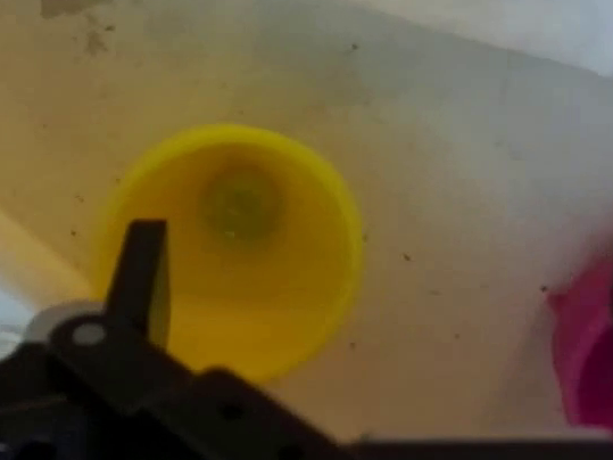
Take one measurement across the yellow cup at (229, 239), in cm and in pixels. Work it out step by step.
True size: about 6.1 cm
Opposite edges: (140, 160), (333, 332)
Size in the image = sqrt((333 - 140)^2 + (332 - 160)^2) = 259 px
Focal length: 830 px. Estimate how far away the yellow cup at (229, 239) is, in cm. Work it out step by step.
Depth = focal length * true size / size in the image = 830 * 6.1 / 259 = 19.5 cm
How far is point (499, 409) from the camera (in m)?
0.229
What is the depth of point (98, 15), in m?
0.197
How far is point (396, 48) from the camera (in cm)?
19.6
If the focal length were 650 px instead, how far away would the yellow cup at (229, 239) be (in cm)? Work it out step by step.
Depth = focal length * true size / size in the image = 650 * 6.1 / 259 = 15.3 cm
